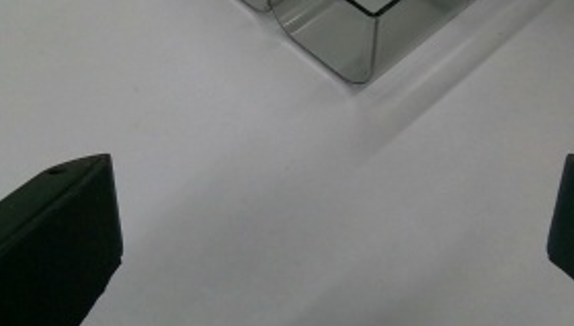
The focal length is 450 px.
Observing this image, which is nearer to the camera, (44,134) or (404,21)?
(404,21)

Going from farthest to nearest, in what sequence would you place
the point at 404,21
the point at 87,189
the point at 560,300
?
the point at 404,21 → the point at 560,300 → the point at 87,189

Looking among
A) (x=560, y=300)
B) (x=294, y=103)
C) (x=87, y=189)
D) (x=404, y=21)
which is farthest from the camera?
(x=294, y=103)

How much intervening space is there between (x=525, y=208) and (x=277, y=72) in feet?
0.364

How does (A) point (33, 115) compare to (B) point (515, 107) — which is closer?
(B) point (515, 107)

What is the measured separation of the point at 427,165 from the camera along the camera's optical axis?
16.4cm

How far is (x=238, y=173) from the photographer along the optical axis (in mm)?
172

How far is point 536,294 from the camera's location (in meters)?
0.138

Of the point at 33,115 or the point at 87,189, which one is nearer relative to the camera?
the point at 87,189

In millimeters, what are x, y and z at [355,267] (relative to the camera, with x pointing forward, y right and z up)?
(149, 23, -35)

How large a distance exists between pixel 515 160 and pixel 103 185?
14.2 centimetres

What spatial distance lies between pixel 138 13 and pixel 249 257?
13.9cm

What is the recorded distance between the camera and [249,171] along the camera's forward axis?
0.562 feet

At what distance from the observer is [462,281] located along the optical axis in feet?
0.468

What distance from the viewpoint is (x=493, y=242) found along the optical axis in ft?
0.484

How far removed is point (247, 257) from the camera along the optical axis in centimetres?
15.5

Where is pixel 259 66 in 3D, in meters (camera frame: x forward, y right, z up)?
(0.196, -0.012, 0.042)

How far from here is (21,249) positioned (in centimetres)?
6.3

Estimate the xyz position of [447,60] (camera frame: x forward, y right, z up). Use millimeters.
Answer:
(187, 68, 44)

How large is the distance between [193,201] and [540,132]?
0.439 feet

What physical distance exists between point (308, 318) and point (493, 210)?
7.4 centimetres

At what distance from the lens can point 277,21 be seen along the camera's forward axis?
0.683 ft

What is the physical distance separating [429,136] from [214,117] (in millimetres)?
87
